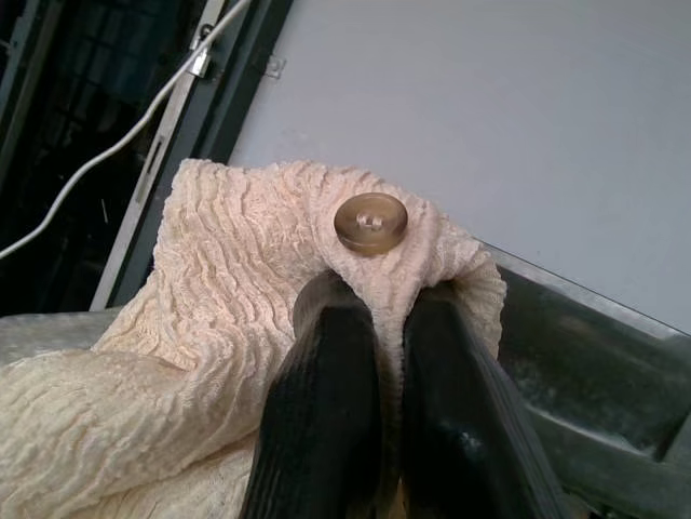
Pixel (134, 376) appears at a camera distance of 3.4 in.
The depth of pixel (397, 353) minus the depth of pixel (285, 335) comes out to -1.0 in.
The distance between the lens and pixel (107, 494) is 3.3 in.
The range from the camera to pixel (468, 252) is 3.2 in.
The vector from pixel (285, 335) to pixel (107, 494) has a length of 1.7 in.
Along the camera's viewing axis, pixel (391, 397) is 2.7 in out.
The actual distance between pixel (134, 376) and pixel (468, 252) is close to 2.7 in.
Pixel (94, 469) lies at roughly 3.1 in from the camera.
